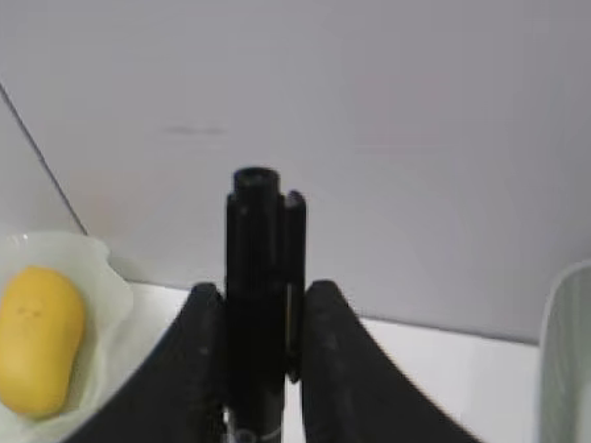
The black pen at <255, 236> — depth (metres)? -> 0.102 m, roughly.
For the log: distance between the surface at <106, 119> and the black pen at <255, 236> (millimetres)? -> Somewhere around 343 mm.
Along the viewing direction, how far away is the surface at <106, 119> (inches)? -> The depth is 16.4 in.
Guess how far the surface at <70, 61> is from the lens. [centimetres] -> Somewhere near 39.2 cm.
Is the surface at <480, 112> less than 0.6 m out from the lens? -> Yes
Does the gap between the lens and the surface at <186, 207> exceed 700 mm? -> No
